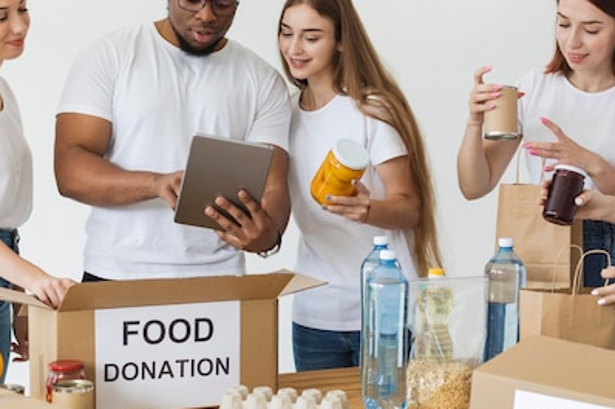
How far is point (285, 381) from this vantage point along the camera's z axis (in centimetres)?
211

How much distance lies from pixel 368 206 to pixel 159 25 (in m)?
0.64

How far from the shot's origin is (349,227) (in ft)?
8.47

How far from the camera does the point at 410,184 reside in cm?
260

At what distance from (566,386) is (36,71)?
2.99 metres

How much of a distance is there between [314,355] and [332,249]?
0.25m

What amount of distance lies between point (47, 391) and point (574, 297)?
2.78 feet

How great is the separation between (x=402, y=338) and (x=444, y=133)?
279 cm

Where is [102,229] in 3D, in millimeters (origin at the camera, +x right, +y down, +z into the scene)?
(-446, 54, 2519)

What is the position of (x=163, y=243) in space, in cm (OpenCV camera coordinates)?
(-31, 8, 249)

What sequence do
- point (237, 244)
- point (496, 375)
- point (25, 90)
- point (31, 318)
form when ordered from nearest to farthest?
point (496, 375) → point (31, 318) → point (237, 244) → point (25, 90)

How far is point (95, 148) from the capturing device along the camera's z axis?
2.46 m

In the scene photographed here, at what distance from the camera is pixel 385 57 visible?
4.57m

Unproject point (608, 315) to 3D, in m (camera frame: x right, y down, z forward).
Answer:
(0.49, 0.18, 1.84)

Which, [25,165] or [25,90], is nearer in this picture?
[25,165]

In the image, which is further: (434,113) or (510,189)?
(434,113)

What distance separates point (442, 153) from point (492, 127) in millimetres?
2468

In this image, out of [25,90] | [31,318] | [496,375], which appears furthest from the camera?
[25,90]

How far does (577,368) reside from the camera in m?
1.61

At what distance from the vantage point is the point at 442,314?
1.94m

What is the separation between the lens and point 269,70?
2.59m

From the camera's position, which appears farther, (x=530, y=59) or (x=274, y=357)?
(x=530, y=59)

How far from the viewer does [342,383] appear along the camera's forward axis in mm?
2148
